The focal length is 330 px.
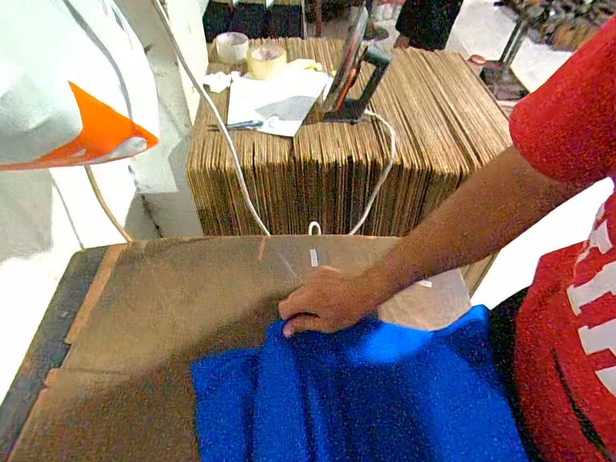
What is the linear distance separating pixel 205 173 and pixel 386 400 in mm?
522

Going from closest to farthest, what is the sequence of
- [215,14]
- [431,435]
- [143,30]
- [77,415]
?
[77,415] < [431,435] < [143,30] < [215,14]

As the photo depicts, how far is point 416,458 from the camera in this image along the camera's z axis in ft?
1.470

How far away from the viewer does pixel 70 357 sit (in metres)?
0.454

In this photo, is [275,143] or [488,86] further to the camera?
[488,86]

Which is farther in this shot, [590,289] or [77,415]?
[77,415]

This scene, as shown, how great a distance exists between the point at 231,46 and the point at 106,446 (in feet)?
2.924

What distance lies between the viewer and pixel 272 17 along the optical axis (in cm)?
207.9

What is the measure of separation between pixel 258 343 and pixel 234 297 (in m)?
0.080

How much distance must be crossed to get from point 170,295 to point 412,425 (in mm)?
405

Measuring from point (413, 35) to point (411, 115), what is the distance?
113.6cm

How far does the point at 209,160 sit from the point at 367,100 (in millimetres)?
381

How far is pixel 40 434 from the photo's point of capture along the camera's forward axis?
0.401 meters

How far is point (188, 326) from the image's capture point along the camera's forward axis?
19.26 inches

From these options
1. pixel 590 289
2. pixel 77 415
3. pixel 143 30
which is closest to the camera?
pixel 590 289

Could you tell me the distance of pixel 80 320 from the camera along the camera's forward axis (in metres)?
0.492

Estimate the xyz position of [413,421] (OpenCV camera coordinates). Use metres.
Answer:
(0.148, 0.268, 0.468)

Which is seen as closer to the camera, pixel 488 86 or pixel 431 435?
pixel 431 435

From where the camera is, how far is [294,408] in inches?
18.35

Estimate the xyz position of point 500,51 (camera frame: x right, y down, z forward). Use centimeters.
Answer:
(126.1, -118.1, 218.5)

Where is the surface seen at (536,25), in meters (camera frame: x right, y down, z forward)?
(1.015, -0.915, 1.479)

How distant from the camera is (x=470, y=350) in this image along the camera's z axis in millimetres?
488

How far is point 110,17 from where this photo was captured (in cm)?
29.4
